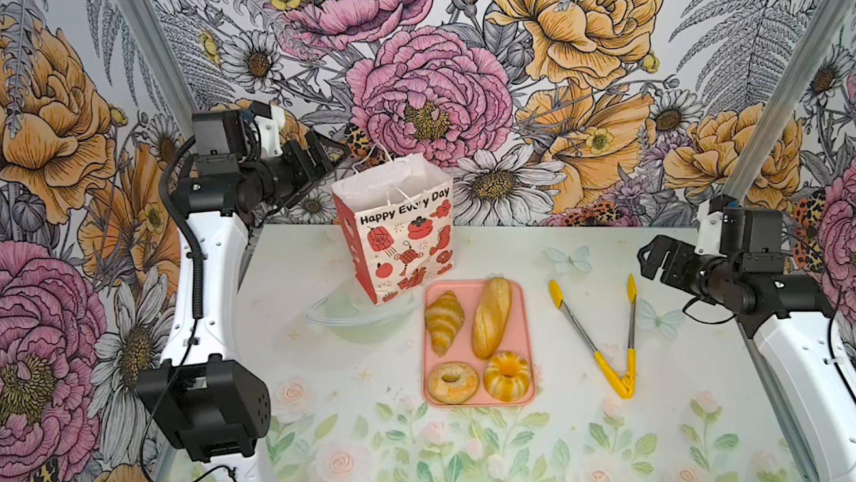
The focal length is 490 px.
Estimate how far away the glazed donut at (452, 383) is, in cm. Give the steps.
Actual size ≈ 9.7 cm
Edges: (427, 383), (478, 383)
Size in the image = 478 - 427 = 51 px
Depth = focal length * actual size / size in the image = 490 * 9.7 / 51 = 93.2 cm
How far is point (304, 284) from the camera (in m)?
1.135
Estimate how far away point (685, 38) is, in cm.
91.3
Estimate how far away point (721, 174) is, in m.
1.162
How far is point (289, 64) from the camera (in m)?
0.944
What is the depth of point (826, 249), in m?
0.901
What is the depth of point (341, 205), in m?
0.931
